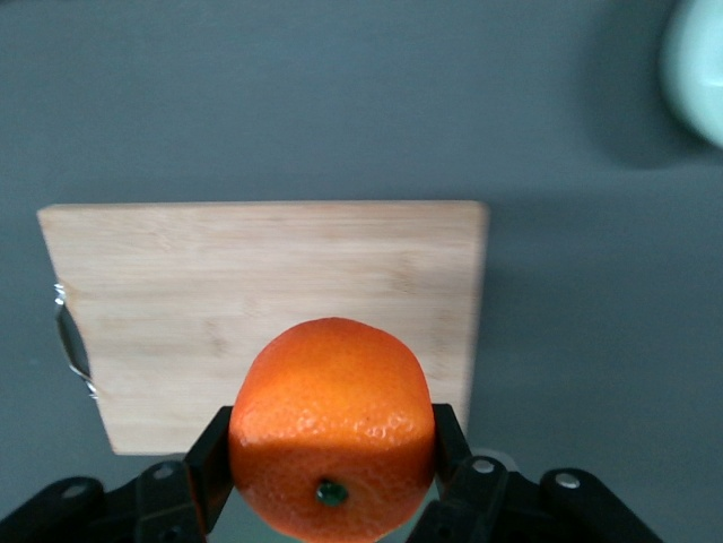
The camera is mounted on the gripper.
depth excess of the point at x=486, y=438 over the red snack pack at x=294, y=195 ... red snack pack not visible
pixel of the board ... x=272, y=294
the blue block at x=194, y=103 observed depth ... not in this picture
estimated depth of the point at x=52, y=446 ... 424 mm
